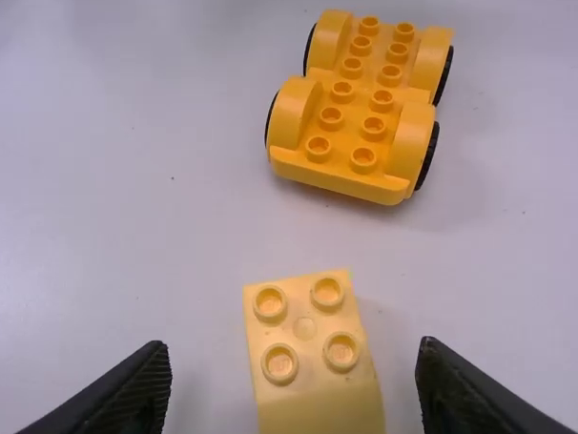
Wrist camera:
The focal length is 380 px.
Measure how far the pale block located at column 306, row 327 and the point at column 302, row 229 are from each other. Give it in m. ~0.049 m
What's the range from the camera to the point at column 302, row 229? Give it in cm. ~14.1 cm
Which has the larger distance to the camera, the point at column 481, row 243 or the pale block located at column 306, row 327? the point at column 481, row 243
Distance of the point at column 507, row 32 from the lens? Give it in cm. ~20.3 cm
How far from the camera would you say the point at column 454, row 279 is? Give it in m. ~0.128 m
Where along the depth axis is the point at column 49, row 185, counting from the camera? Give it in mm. ~155 mm
